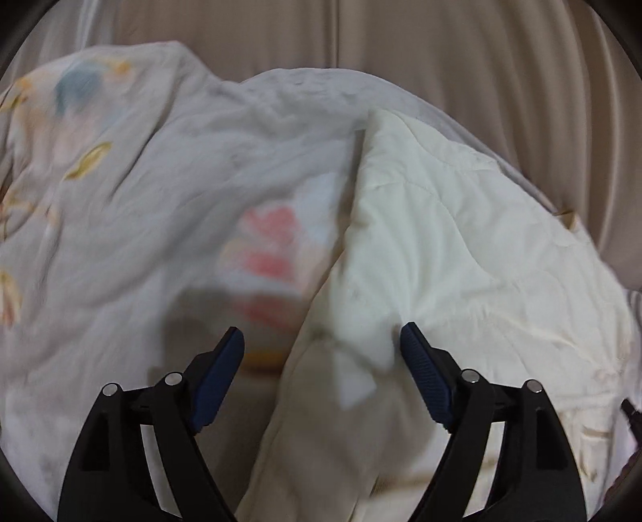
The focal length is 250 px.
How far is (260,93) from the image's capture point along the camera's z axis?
0.204m

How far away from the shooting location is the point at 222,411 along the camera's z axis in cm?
9.6

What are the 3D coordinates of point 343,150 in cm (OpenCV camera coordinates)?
(1.9, -9.4, 19.4)

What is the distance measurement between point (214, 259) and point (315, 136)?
0.443 ft

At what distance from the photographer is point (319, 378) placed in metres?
0.101

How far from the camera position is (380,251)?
4.95 inches

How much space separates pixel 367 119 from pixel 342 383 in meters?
0.214

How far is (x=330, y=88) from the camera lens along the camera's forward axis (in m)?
0.208

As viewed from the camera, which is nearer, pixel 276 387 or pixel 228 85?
pixel 276 387

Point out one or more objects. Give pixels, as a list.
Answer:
- large garment [462, 249]

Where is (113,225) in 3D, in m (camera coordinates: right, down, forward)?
(-0.151, -0.026, 0.131)

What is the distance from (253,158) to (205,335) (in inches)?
5.38

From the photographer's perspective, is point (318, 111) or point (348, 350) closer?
point (348, 350)

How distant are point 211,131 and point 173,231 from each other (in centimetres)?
10.9

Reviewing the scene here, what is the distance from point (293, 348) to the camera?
11.4 cm

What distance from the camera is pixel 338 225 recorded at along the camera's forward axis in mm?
164

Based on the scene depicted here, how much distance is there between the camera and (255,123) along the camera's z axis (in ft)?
0.643

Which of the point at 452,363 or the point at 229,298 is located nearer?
the point at 452,363
